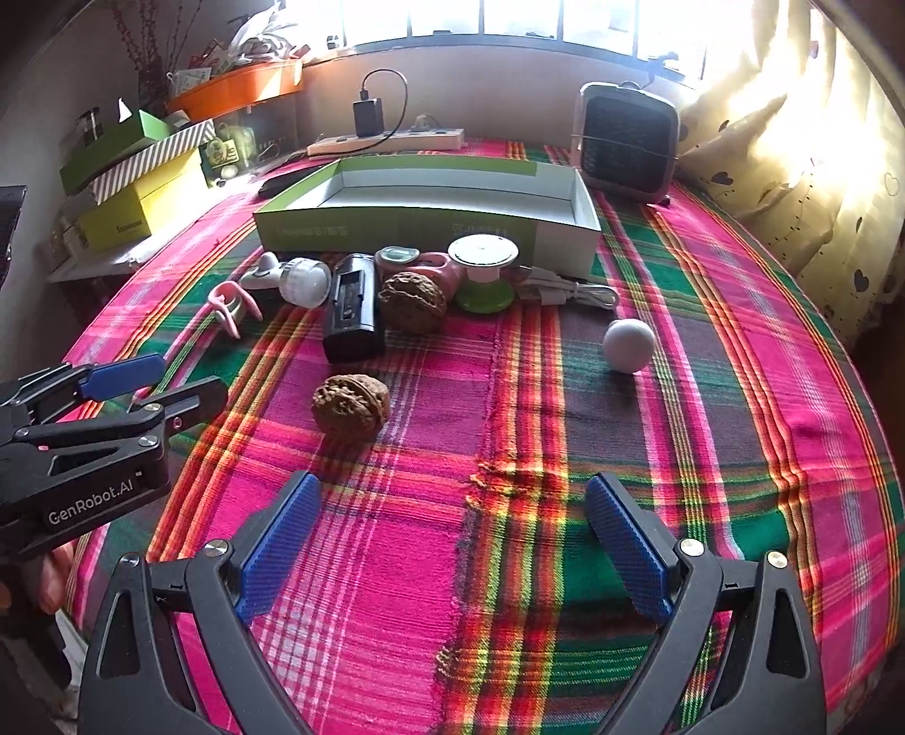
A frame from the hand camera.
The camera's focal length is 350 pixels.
**Question:** The box at (309, 215) is how far from the camera (centimeters)? Reply in plain English.
**Answer:** The distance between the lens and the box at (309, 215) is 20.3 cm.

**Question:** What is the distance between the camera and the walnut at (413, 302) (centimeters)? Reply in plain English.
**Answer:** The distance between the lens and the walnut at (413, 302) is 15.1 cm.

**Question:** I need the width of the walnut at (413, 302). Give it in centimeters. Reply in plain English.
**Answer:** The true width of the walnut at (413, 302) is 3.2 cm.

